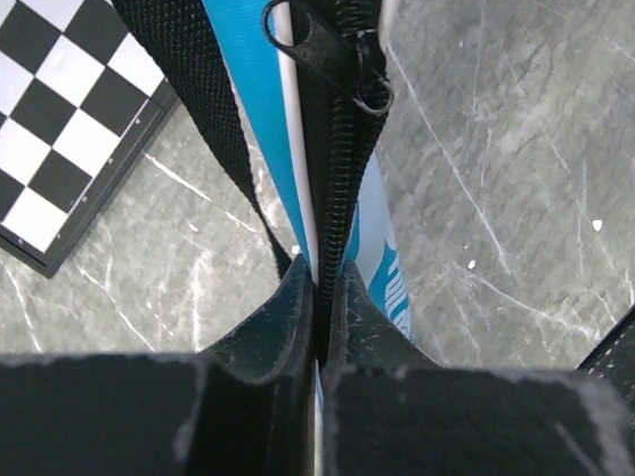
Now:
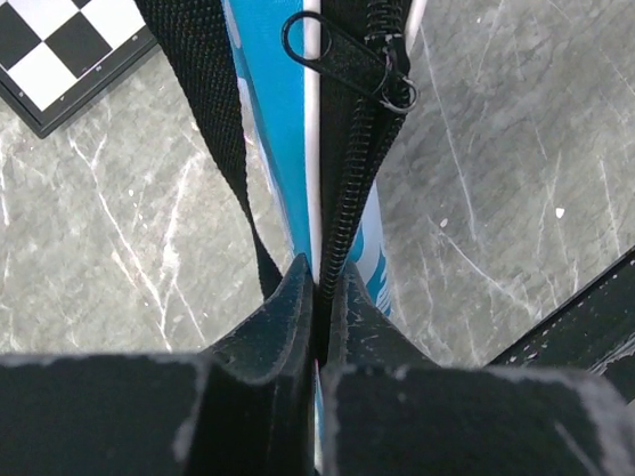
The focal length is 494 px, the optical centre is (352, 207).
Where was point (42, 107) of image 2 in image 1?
[43, 249]
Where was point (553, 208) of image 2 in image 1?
[589, 222]
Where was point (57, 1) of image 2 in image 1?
[29, 144]
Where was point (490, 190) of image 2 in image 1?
[515, 219]
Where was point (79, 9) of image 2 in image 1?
[51, 147]
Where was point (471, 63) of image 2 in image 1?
[463, 91]
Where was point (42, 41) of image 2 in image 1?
[26, 186]
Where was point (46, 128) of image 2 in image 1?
[51, 266]
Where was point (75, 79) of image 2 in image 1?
[66, 215]
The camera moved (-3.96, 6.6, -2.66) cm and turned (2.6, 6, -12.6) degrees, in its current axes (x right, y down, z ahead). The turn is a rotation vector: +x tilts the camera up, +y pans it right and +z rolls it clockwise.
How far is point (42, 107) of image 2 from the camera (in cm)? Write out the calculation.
Match in image 1: (43, 249)
Lens distortion: small
Corrected for the turn = (43, 249) rotated by (-2.6, -6, 12.6) degrees = (-39, 196)
Parallax in y = 196 - 107 = 89 px
Pixels from centre = 196 - 207 = -11 px
Depth = (focal length * move down - pixels from centre * move ahead) / parallax = (494 * 6.6 - (-11) * (-2.66)) / 89 = (3260.4 - 29.26) / 89 = 3231.14 / 89 = 36.3 cm
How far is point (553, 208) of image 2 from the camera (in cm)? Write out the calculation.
Match in image 1: (589, 222)
Lens distortion: small
Corrected for the turn = (589, 222) rotated by (-2.6, -6, 12.6) degrees = (519, 287)
Parallax in y = 287 - 208 = 79 px
Pixels from centre = 287 - 207 = 80 px
Depth = (focal length * move down - pixels from centre * move ahead) / parallax = (494 * 6.6 - 80 * (-2.66)) / 79 = (3260.4 - (-212.8)) / 79 = 3473.2 / 79 = 44.0 cm
